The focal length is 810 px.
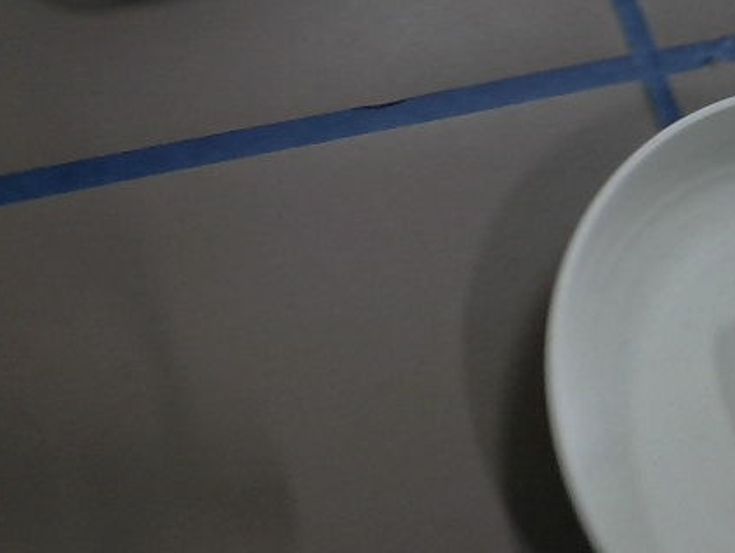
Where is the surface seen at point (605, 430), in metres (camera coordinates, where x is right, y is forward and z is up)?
(0.072, 0.250, -0.046)

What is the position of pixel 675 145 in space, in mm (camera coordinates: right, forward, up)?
(95, 258, 41)

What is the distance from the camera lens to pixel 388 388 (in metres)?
0.256

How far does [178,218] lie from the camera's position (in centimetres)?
25.9

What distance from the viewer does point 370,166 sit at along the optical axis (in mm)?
271

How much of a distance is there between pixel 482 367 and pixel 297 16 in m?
0.136

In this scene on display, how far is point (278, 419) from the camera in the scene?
0.818 ft

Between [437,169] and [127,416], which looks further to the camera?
[437,169]

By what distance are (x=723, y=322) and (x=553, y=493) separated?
0.079 meters

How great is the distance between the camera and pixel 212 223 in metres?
0.261

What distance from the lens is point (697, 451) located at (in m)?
0.259

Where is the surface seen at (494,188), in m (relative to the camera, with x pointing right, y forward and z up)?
(0.042, 0.275, 0.030)

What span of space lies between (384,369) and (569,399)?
56mm

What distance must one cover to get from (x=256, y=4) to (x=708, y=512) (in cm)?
22.1

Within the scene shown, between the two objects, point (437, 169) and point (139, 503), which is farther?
point (437, 169)

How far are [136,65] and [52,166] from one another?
0.045 metres

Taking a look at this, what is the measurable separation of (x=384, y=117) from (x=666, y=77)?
0.102 meters

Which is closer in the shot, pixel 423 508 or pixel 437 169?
pixel 423 508

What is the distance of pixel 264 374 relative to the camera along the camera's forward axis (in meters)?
0.252

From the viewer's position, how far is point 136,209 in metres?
0.259

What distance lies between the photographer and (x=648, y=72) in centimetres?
29.2
